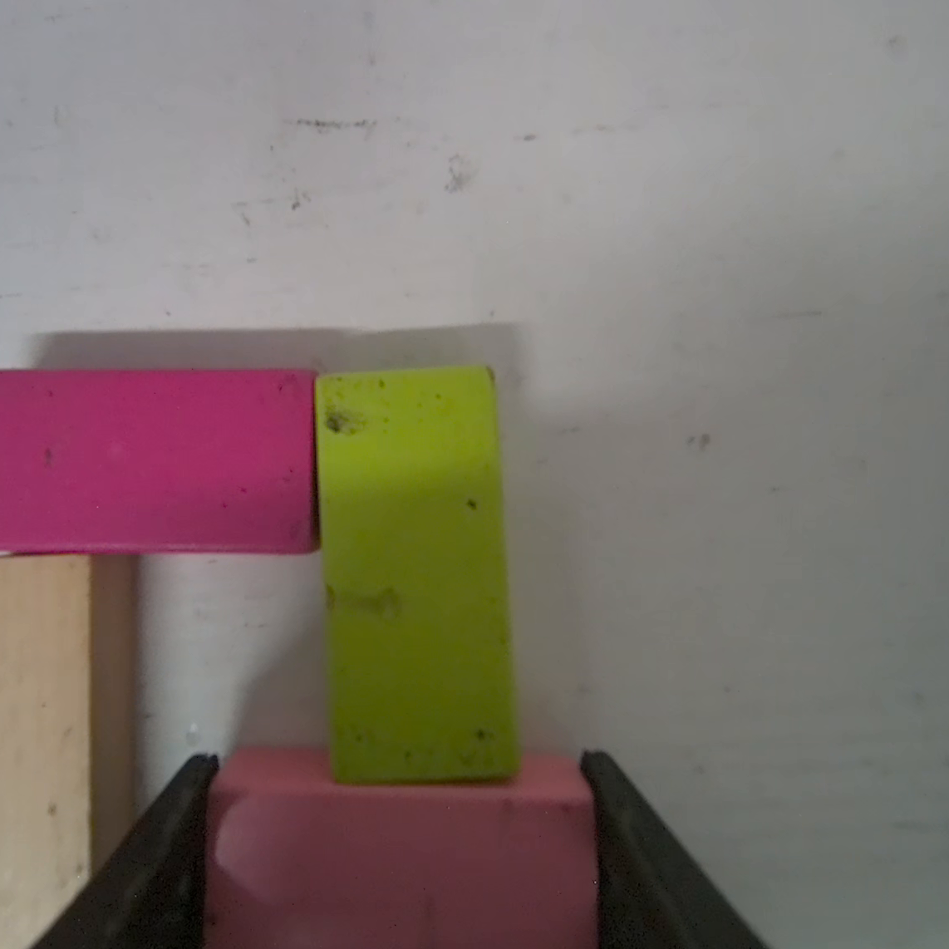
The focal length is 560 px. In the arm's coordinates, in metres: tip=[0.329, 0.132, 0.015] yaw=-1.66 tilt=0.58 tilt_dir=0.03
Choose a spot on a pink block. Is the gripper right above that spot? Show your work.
Pink block: at (400, 853)
Spot straight below the gripper: (402, 783)
Gap right in the picture ≈ 0.001 m
Gap up in the picture ≈ -0.004 m
Picture right, in the arm's axes = (cos(yaw), sin(yaw)) = (cos(-1.66), sin(-1.66)) = (-0.089, -0.996)
Picture up, in the arm's axes = (-sin(yaw), cos(yaw)) = (0.996, -0.089)
Move = gap right * picture right + gap up * picture up = 0.001 * (-0.089, -0.996) + (-0.004) * (0.996, -0.089) = (-0.004, -0.001) m
Target = tip + move = (0.329, 0.132) + (-0.004, -0.001) = (0.325, 0.131) m
Distance to move = sqrt((-0.004)^2 + (-0.001)^2) = 0.004 m
Lined up (within 0.02 m)? 0.004 < 0.02, so yes
